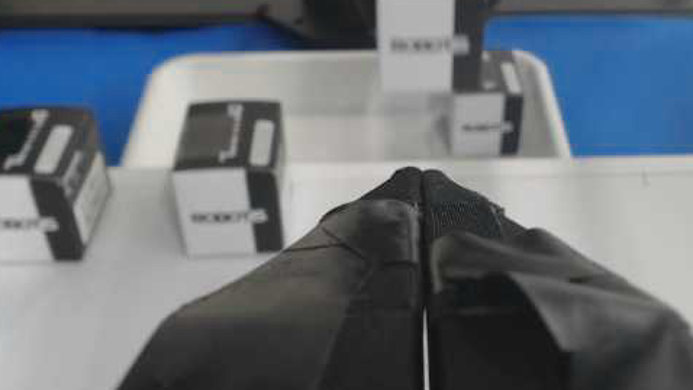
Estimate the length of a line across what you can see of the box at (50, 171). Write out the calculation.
Real span ≈ 7.7 cm
Edges: (50, 106), (50, 260)
Span in pixels = 260 - 106 = 154 px
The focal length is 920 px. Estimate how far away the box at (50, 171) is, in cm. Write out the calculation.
Distance from the camera = focal length · real span / span in pixels = 920 · 7.7 / 154 = 46.0 cm
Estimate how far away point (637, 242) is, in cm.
47.5
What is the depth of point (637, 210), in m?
0.494
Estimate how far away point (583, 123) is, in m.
0.676
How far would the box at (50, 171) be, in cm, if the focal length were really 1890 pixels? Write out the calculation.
Distance from the camera = focal length · real span / span in pixels = 1890 · 7.7 / 154 = 94.5 cm
